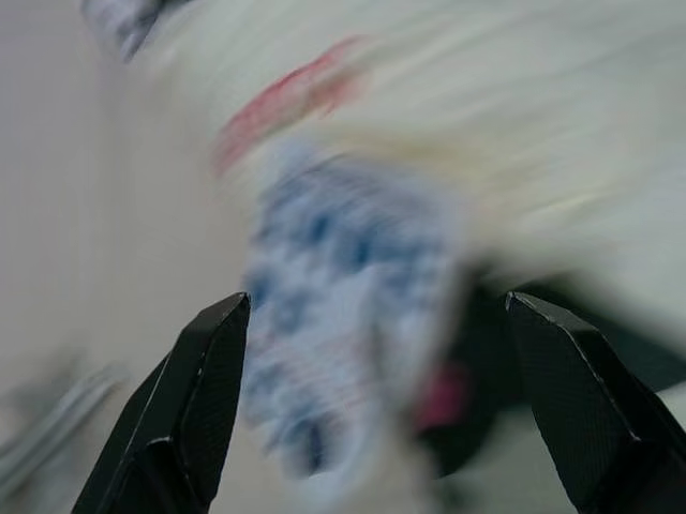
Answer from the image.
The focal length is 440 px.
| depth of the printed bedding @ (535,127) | 22.2 centimetres. |
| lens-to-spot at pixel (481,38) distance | 24.6 centimetres. |
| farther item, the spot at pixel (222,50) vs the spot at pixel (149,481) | The spot at pixel (222,50). |
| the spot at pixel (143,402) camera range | 7.0 centimetres. |
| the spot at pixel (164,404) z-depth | 6.9 centimetres. |
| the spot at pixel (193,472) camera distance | 7.1 centimetres. |
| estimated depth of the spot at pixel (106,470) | 6.1 centimetres. |
